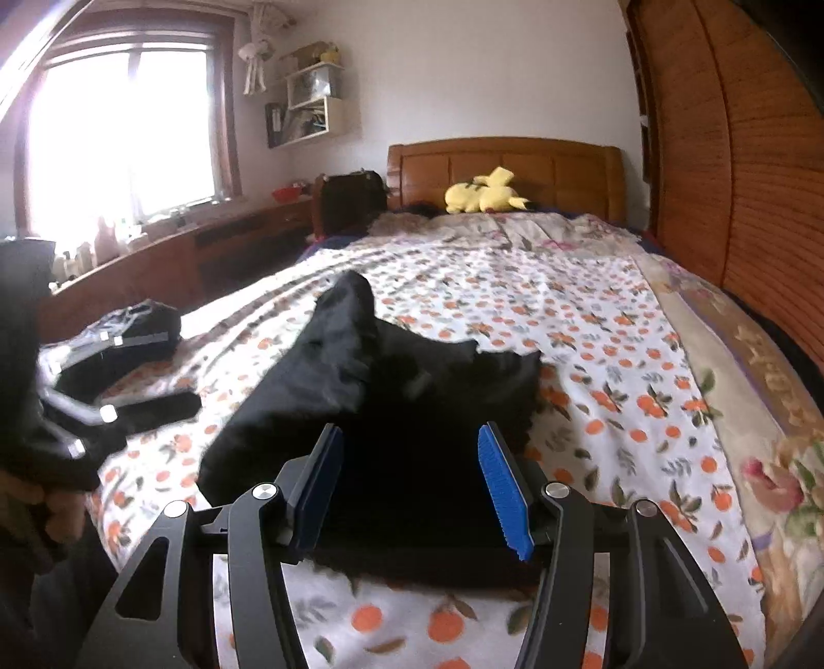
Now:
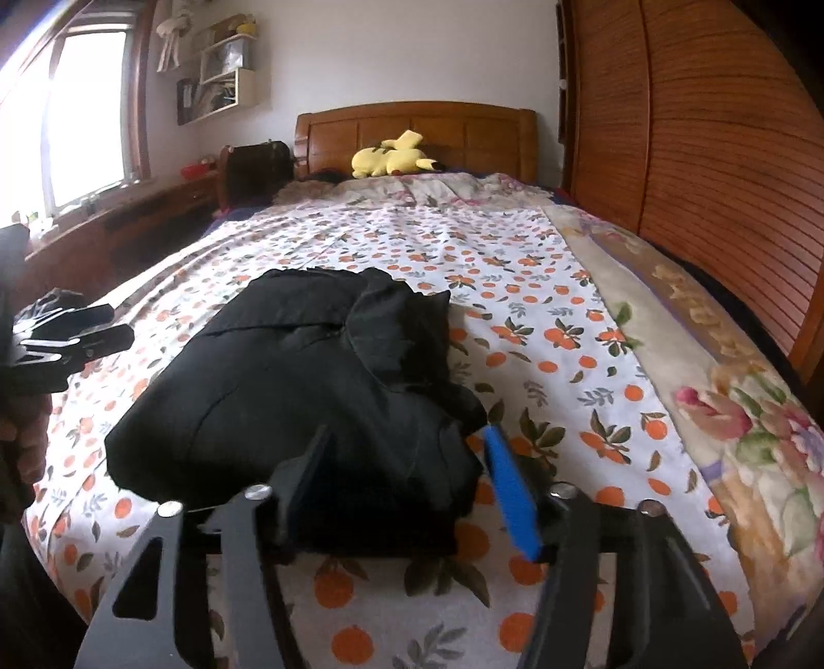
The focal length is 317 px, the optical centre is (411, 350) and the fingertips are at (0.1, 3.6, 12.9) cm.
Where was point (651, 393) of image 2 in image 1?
[723, 465]
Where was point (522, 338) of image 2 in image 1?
[617, 405]
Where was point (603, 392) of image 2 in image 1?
[683, 463]
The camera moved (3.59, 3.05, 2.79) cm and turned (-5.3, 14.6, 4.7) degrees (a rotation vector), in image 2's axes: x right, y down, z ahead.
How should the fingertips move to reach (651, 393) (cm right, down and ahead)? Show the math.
Match in image 1: (723, 465)
Lens distortion: too large to triangulate
Depth ≈ 23.8 cm
Right of the camera ≈ 23.0 cm
Down from the camera ≈ 4.1 cm
From the fingertips = (right, down, depth) − fingertips = (23.0, 4.1, 23.8) − (0.1, 3.6, 12.9) = (22.9, 0.5, 10.9) cm
Between the fingers? no
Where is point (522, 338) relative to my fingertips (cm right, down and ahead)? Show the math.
Match in image 1: (617, 405)
Lens distortion: too large to triangulate
Depth ≈ 34.8 cm
Right of the camera ≈ 12.7 cm
Down from the camera ≈ -1.3 cm
From the fingertips = (right, down, depth) − fingertips = (12.7, -1.3, 34.8) − (0.1, 3.6, 12.9) = (12.6, -4.9, 21.9) cm
Between the fingers? no
